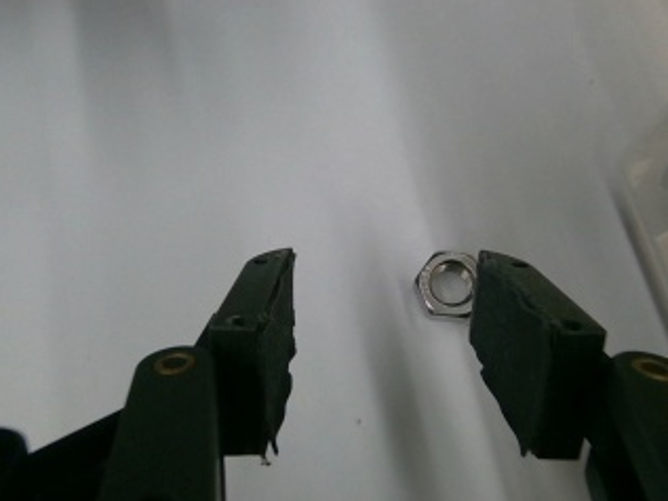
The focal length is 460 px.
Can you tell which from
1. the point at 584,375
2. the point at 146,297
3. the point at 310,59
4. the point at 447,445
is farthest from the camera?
the point at 310,59

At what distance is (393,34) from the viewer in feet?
0.613

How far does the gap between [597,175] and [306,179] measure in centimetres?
10.6

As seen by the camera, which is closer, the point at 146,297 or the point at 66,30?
the point at 146,297

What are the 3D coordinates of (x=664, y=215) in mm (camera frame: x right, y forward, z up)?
(115, 157, 12)

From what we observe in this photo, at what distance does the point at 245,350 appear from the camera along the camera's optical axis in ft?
0.235

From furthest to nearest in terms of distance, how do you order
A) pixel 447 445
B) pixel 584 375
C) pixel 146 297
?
pixel 146 297 → pixel 447 445 → pixel 584 375

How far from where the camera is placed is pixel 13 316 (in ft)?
0.556

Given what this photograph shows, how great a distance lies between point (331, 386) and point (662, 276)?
4.62 inches

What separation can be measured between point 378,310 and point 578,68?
0.122 m

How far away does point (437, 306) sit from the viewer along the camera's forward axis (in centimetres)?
14.9

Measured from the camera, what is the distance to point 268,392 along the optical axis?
75 mm

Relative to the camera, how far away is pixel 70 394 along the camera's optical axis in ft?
0.526

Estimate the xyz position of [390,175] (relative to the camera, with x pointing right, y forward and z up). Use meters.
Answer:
(0.021, 0.171, 0.028)

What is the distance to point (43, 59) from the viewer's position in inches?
7.85

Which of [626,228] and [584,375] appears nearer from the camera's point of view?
[584,375]

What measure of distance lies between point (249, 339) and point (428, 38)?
0.160 meters

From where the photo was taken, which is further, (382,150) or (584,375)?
(382,150)

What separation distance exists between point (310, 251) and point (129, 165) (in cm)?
8.2

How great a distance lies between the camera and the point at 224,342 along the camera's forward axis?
7.2cm

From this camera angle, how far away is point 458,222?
6.44 inches

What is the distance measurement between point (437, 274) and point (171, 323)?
0.095m

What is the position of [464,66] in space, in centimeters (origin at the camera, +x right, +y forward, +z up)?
(5.2, 18.0, 7.3)
